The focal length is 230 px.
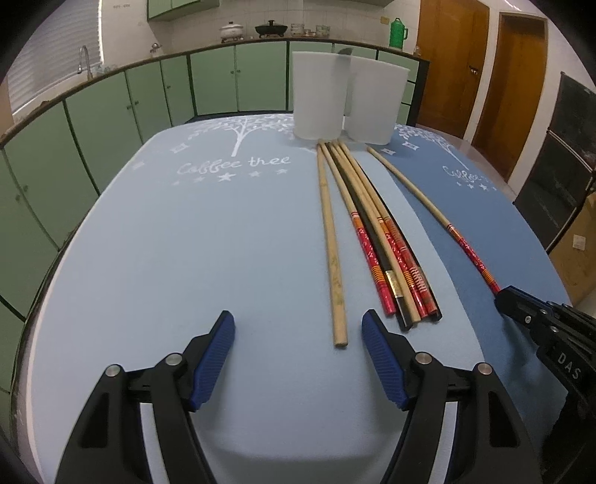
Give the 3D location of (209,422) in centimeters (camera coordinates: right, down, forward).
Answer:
(-4.5, 8.5, 8.5)

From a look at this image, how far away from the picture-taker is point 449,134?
2.053 meters

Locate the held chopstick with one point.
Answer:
(428,201)

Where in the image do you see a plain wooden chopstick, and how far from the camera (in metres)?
(329,238), 0.160 metres

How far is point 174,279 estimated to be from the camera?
138 mm

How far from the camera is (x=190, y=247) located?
15.6cm

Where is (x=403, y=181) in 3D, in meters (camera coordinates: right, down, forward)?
(0.114, -0.077, 0.219)

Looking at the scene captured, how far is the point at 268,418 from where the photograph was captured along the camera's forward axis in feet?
0.294

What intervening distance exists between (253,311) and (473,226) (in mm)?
224

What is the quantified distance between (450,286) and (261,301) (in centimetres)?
13.4

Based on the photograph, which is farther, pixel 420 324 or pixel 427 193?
pixel 427 193

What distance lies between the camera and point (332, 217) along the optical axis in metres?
0.174

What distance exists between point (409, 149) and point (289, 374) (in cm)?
32.8

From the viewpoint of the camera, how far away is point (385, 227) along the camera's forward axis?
170 millimetres

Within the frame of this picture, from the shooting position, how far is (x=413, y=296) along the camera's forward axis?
0.433 ft

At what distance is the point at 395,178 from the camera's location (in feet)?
0.737

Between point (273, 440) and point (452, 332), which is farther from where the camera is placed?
point (452, 332)

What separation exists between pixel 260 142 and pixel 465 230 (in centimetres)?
26.0

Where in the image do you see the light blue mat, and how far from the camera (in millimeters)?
(187, 241), 160 millimeters

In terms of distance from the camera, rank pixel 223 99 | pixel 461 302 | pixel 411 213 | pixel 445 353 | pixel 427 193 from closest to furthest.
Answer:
pixel 445 353 → pixel 461 302 → pixel 411 213 → pixel 427 193 → pixel 223 99
